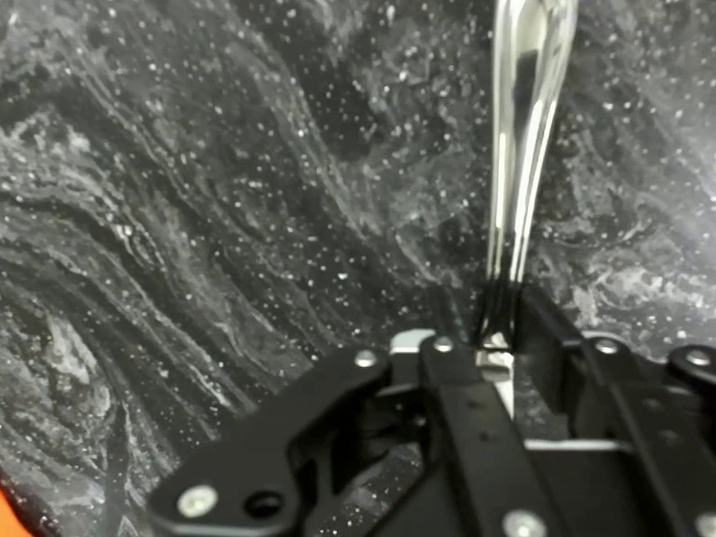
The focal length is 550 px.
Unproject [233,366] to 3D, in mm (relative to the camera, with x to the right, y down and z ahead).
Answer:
(-41, 32, 183)

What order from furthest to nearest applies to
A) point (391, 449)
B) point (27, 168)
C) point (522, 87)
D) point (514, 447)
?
point (27, 168) → point (522, 87) → point (391, 449) → point (514, 447)

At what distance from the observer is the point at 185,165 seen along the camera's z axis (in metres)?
0.17

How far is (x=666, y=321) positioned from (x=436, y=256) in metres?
0.07

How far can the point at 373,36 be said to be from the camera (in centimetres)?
15.2

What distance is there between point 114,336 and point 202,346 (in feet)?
0.10

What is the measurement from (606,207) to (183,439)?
15.8 cm

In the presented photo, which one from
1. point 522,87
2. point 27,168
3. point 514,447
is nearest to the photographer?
point 514,447

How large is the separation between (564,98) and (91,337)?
0.542 ft

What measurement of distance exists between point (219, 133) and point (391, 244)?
6.0 centimetres

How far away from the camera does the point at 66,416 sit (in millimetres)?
194

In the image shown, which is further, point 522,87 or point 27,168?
point 27,168

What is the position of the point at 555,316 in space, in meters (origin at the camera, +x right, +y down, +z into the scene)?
(0.051, 0.012, 0.139)

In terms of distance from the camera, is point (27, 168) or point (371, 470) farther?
point (27, 168)

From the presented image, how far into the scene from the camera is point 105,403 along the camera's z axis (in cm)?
19.1

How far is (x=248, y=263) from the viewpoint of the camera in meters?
0.17

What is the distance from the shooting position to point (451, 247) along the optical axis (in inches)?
6.52

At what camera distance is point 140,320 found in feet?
0.59

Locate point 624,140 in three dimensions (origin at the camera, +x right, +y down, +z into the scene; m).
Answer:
(0.076, -0.037, 0.153)

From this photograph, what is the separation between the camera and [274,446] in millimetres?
93

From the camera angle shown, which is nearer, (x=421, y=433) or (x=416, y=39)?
(x=421, y=433)

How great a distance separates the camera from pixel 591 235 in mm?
161

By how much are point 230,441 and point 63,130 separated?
0.393ft
